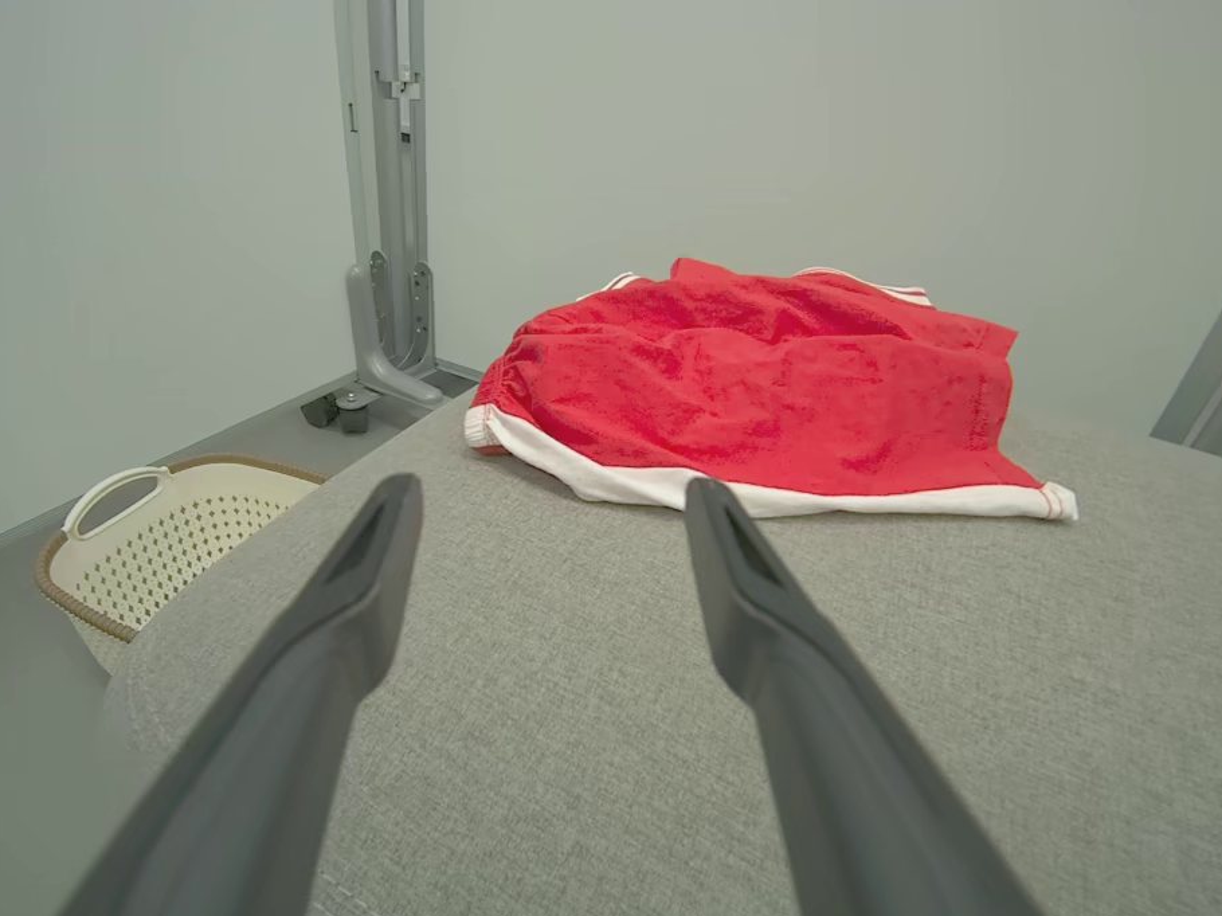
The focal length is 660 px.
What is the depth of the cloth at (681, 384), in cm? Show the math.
Real span ≈ 29.0 cm
Opposite edges: (486, 371), (1006, 407)
Apparent span = √((1006 - 486)² + (407 - 371)²) = 521 px
Depth = focal length × real span / apparent span = 660 × 29.0 / 521 = 36.7 cm
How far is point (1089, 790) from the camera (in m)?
0.205
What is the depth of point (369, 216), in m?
0.953
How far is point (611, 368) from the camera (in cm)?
34.6
